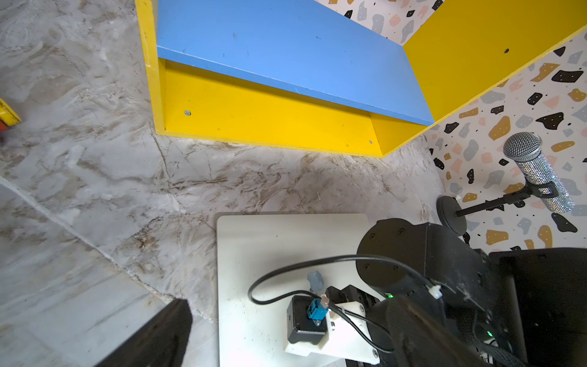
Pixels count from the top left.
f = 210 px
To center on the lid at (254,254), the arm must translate left.
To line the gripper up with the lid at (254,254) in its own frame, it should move 5.4 centimeters to the left and 13.3 centimeters down.
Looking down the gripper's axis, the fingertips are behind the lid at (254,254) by 17.3 centimeters.
